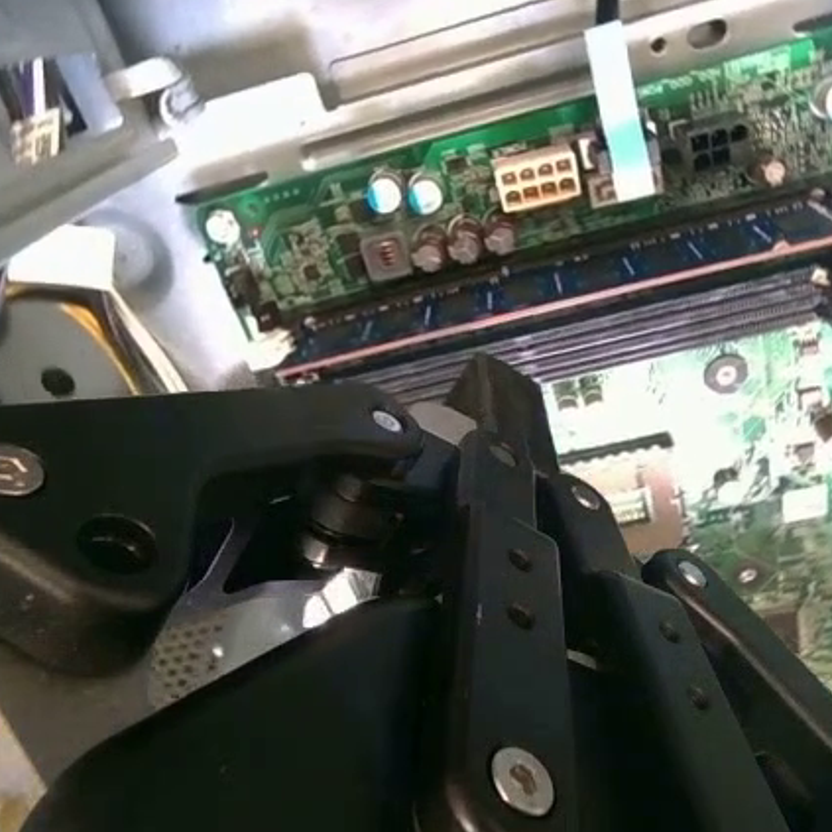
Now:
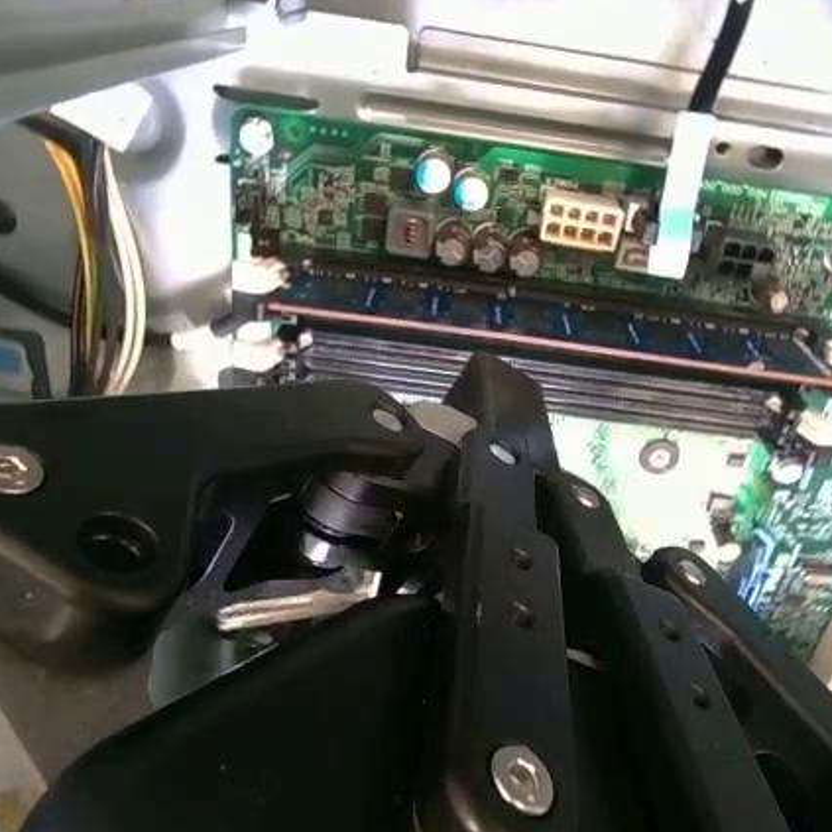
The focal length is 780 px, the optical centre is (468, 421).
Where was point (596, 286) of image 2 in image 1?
[586, 233]
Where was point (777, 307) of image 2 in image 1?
[775, 179]
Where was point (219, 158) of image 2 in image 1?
[205, 259]
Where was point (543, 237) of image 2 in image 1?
[507, 208]
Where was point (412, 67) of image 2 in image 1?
[331, 105]
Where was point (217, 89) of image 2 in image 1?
[179, 200]
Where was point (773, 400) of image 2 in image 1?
[817, 273]
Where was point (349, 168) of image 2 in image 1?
[312, 220]
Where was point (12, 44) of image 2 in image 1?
out of view
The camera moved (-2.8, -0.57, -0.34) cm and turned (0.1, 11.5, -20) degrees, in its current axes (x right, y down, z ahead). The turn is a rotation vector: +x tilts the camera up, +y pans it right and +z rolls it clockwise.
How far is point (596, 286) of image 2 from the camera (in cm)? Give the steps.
Same point in image 1: (586, 233)
Lens distortion: small
Corrected for the turn = (586, 233) rotated by (-0.1, -11.5, 20) degrees = (487, 262)
Disparity in x = 487 - 596 = -109 px
Pixels from centre = 487 - 468 = 19 px
Depth = (focal length × move right - pixels from centre × move ahead) / disparity = (780 × (-2.8) - 19 × (-0.34)) / (-109) = (-2184 - (-6.46)) / (-109) = -2177.54 / (-109) = 20.0 cm
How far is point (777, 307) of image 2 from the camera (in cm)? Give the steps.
Same point in image 1: (775, 179)
Lens distortion: small
Corrected for the turn = (775, 179) rotated by (-0.1, -11.5, 20) degrees = (666, 282)
Disparity in x = 666 - 777 = -111 px
Pixels from centre = 666 - 468 = 198 px
Depth = (focal length × move right - pixels from centre × move ahead) / disparity = (780 × (-2.8) - 198 × (-0.34)) / (-111) = (-2184 - (-67.32)) / (-111) = -2116.68 / (-111) = 19.1 cm
